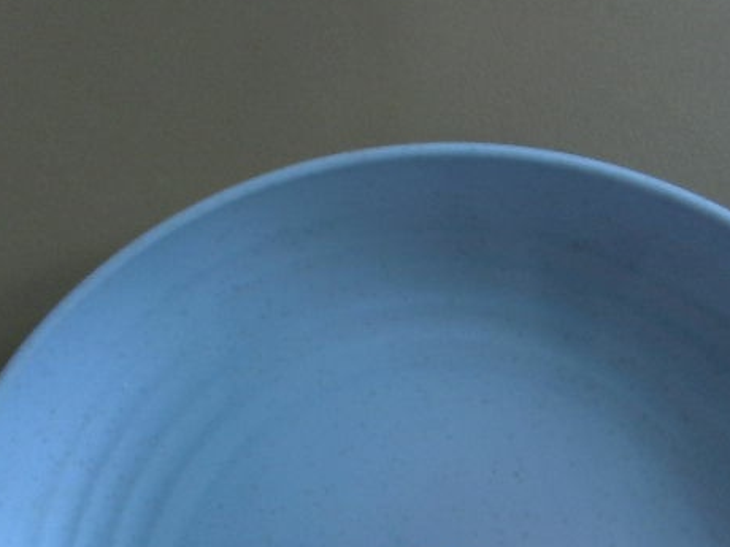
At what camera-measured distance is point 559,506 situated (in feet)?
0.56

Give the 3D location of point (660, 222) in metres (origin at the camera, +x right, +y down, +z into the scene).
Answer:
(0.063, -0.011, 0.157)

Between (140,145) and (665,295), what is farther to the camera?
(140,145)

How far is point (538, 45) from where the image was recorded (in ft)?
0.60

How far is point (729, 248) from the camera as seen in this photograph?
0.508 ft

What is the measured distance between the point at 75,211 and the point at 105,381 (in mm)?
53

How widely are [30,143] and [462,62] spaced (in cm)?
11.6

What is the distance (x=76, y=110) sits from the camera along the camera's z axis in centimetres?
19.7

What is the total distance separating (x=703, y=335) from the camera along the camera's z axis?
6.45 inches

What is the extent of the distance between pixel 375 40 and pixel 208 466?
0.375 feet

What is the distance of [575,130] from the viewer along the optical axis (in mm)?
179

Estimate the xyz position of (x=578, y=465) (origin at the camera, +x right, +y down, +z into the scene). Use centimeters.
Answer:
(5.0, 4.5, 17.0)

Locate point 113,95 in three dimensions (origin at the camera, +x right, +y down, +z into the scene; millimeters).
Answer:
(-66, -47, 196)

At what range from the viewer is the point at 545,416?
0.17 meters

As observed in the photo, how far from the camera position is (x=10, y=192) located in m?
0.20

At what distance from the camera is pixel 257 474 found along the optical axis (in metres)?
0.18

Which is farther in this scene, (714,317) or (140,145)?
(140,145)

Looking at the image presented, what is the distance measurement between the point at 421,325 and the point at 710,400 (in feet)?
0.22

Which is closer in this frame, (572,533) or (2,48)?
(572,533)

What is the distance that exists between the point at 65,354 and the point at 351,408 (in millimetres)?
66

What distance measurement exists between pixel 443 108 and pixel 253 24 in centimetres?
5.4
